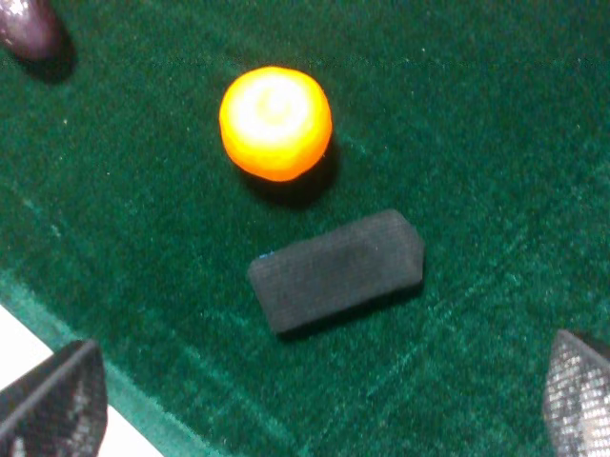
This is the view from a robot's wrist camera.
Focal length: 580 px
**What's the spatial distance between point (513, 425) and point (130, 83)? Use metres. Round it. Answer in JSON.**
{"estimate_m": 0.37}

**Next, the distance between point (174, 231) and point (491, 419). Use metres. Round it. Answer in JSON.**
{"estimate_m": 0.26}

**What's the camera depth reading for point (174, 231)? Use metres. Round it. Answer in JSON.**
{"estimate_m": 0.42}

